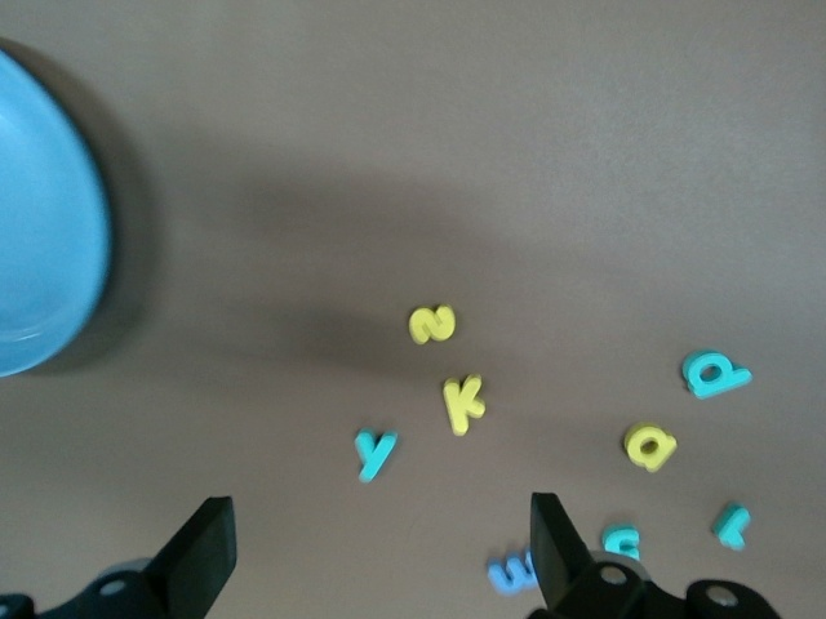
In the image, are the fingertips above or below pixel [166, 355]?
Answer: Below.
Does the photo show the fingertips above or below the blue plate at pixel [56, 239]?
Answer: Below.
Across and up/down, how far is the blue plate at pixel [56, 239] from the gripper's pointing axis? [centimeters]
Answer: Left 19.9 centimeters and up 9.5 centimeters.
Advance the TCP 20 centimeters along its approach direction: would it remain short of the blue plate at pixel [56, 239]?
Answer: Nope.
